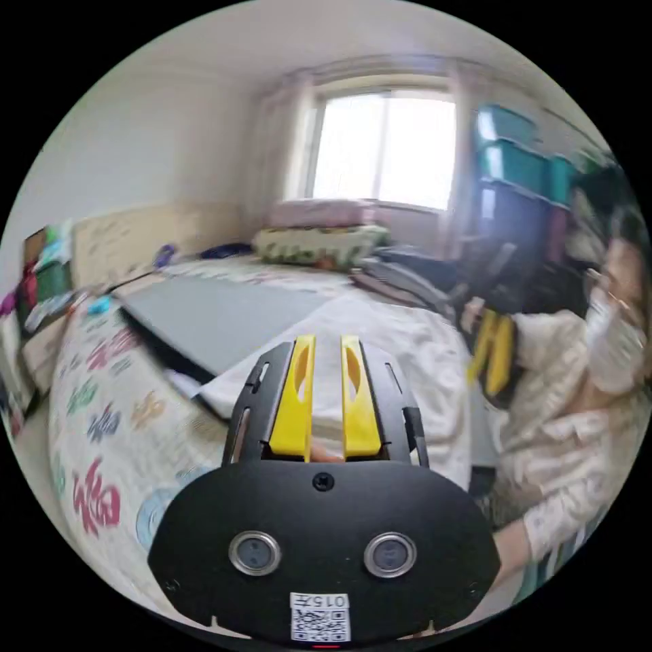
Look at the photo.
Prompt: Tell me the distance from the camera to the spot at (446,322).
Options: 0.40 m | 0.76 m
Response: 0.76 m

Prompt: More than 2 m between the camera and the spot at (212,228)?
Options: Yes | No
Response: Yes

Prompt: What is the depth value of the spot at (367,280)?
Options: 1.16 m | 0.52 m | 0.78 m | 1.73 m
Response: 1.16 m

Prompt: what's the real distance the spot at (384,208) to the spot at (292,162)
Options: 2.92 m | 1.50 m
Response: 1.50 m

Prompt: In terms of distance to the camera, which is greater: the spot at (180,392) or the spot at (384,208)?
Options: the spot at (384,208) | the spot at (180,392)
Response: the spot at (384,208)

Prompt: Now determine: the spot at (292,162) or the spot at (353,231), which is farther from the camera?
Options: the spot at (292,162) | the spot at (353,231)
Response: the spot at (292,162)

Prompt: Now find how far the spot at (367,280) is from the spot at (180,392).
Options: 0.60 m | 1.10 m | 0.33 m | 0.18 m
Response: 1.10 m

